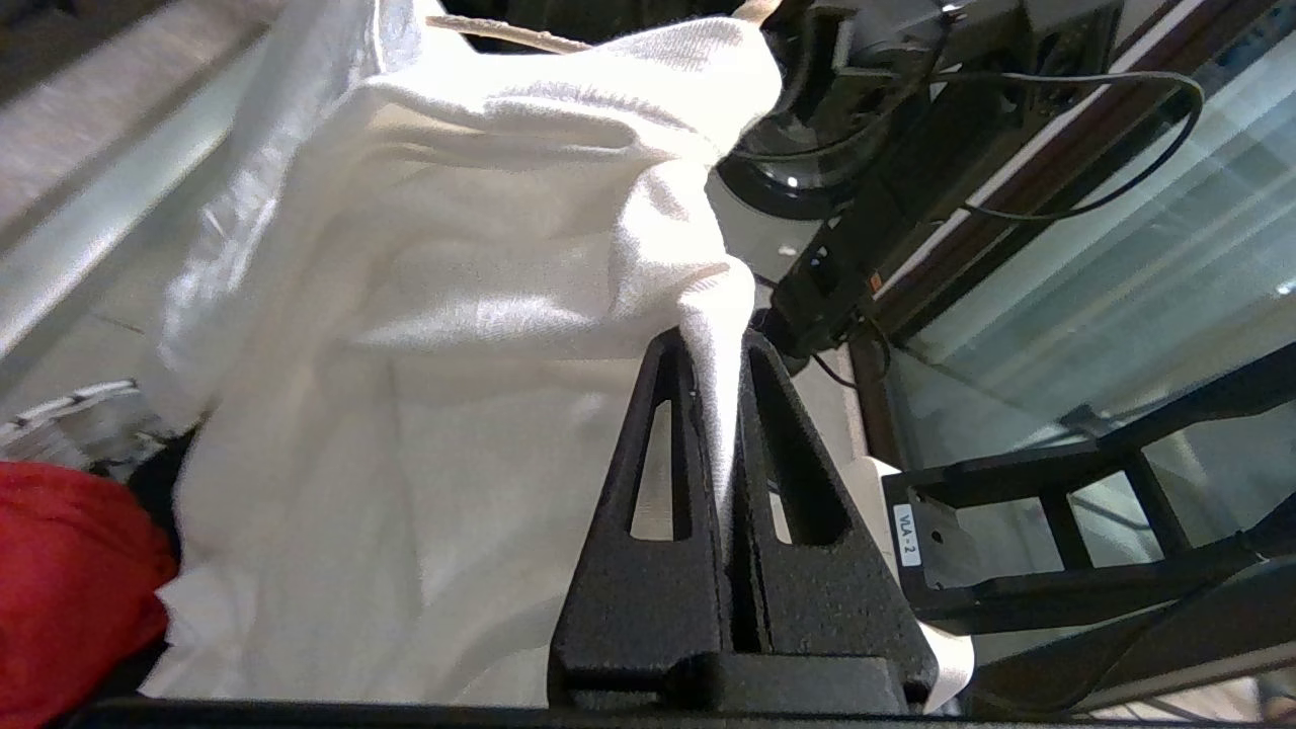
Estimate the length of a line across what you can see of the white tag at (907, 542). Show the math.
Actual size ~ 3.8 cm
Edge pixels: (901, 504), (911, 566)
Size in pixels = sqrt((911 - 901)**2 + (566 - 504)**2) = 63 px
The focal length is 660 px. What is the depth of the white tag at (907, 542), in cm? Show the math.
Distance = focal length * actual size / size in pixels = 660 * 3.8 / 63 = 39.8 cm
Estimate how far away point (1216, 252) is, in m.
1.257
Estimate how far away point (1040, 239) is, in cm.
147.3
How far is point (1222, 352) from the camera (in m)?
1.238
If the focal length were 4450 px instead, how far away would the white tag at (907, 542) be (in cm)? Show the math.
Distance = focal length * actual size / size in pixels = 4450 * 3.8 / 63 = 268.4 cm
